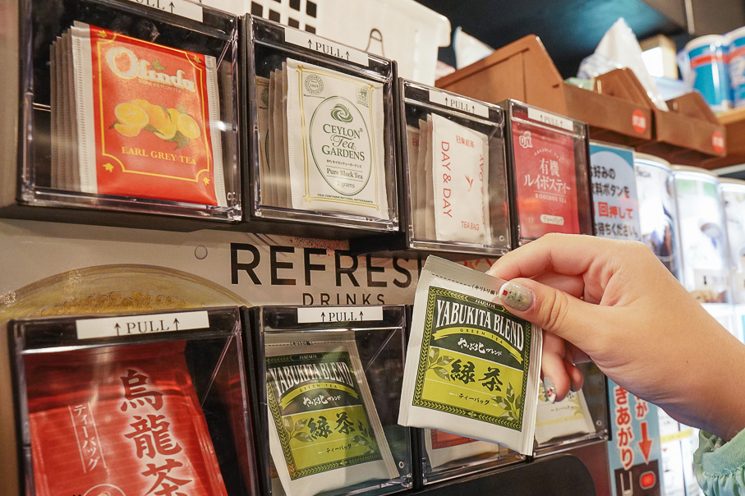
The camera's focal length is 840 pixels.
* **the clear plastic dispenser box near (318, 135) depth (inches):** 15.9
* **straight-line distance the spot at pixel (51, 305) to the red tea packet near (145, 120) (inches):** 4.0
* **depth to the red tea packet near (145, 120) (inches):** 13.8
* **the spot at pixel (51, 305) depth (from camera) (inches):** 15.2
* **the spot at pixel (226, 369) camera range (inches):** 14.5
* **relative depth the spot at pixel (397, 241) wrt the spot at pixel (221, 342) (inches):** 3.0
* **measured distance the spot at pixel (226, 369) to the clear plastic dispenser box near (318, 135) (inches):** 4.7
